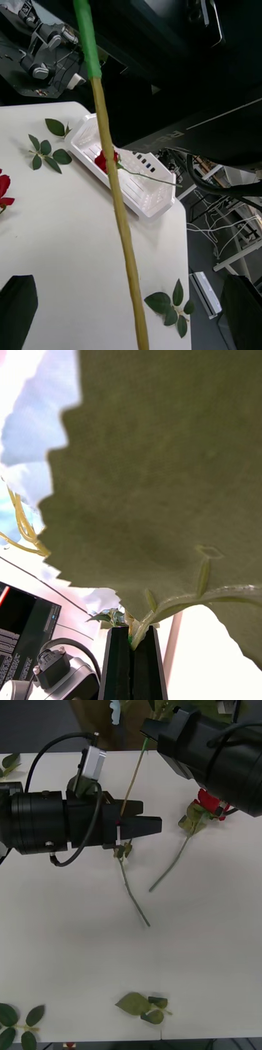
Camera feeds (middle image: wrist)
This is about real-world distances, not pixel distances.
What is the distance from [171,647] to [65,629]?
1710mm

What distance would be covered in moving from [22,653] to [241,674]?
1.746m

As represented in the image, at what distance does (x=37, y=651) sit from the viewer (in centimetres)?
168.4

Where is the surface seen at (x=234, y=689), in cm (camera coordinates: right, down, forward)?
(18.6, 28.9, 37.5)

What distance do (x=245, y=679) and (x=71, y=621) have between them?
1952 mm

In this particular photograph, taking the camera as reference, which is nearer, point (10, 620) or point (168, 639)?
point (168, 639)

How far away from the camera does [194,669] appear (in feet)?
1.515

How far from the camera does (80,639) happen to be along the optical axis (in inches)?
78.85

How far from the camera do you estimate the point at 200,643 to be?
0.477 meters

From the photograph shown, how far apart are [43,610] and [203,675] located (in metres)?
1.755

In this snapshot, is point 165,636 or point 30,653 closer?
point 165,636

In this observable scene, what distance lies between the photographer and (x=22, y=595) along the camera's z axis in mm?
1830

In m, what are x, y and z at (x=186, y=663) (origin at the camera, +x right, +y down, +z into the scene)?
(0.134, 0.314, 0.487)

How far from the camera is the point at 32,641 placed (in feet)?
5.585

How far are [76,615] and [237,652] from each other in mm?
1944

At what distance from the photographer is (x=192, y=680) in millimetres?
455

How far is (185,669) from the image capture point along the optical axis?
483 millimetres

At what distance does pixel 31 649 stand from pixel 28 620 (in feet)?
0.721

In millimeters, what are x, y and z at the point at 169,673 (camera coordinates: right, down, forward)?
(101, 361, 521)

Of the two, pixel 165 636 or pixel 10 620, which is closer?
pixel 165 636

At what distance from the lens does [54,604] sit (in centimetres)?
196.9
